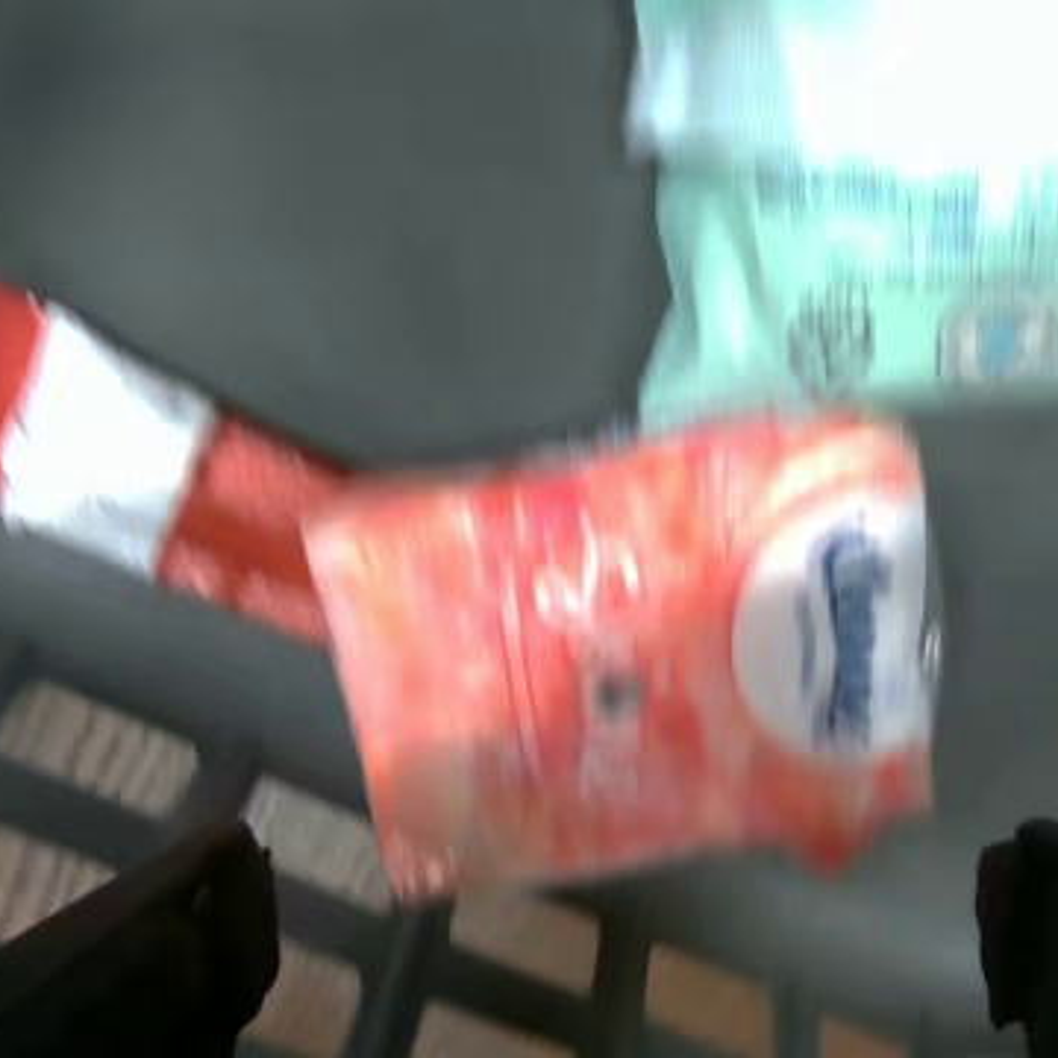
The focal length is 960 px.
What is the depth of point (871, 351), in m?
0.101
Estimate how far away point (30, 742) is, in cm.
13.6
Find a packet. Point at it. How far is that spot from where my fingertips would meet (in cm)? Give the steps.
Where the fingertips would meet: pixel (631, 869), depth ≈ 9.5 cm
Packet: pixel (633, 621), depth ≈ 11.4 cm
Ahead = object depth − fingertip depth = 11.4 − 9.5 = 1.9 cm
Right of the fingertips ≈ 0.0 cm
Down from the fingertips ≈ -2.3 cm
Distance = √(ahead² + right² + down²) = √(1.9² + 0.0² + (-2.3)²) = 3.0 cm
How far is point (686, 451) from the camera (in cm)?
11.3
